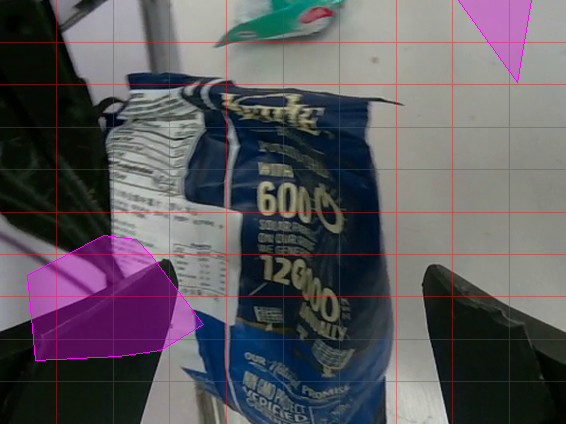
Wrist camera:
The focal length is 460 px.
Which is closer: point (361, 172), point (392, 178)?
point (361, 172)

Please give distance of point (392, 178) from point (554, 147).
124 mm

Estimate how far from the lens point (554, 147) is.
322 mm

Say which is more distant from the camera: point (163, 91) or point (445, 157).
point (445, 157)

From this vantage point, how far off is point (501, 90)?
351 mm

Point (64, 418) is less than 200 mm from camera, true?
yep

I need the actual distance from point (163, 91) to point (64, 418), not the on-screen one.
126 mm

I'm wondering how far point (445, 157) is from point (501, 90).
68 mm

